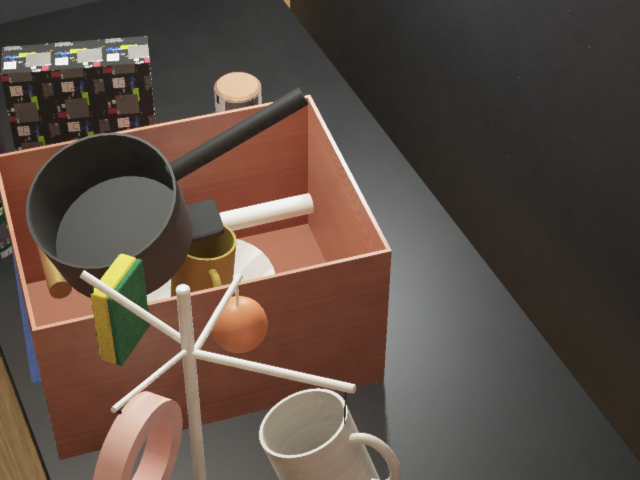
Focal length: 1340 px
Query: Which sits in front relative to the camera, the ball at pixel 240,326 or the pot at pixel 127,199?
Result: ball
Query: Before the grasp: does the ball at pixel 240,326 fit within a 0.087 feet grip aperture?
Result: No.
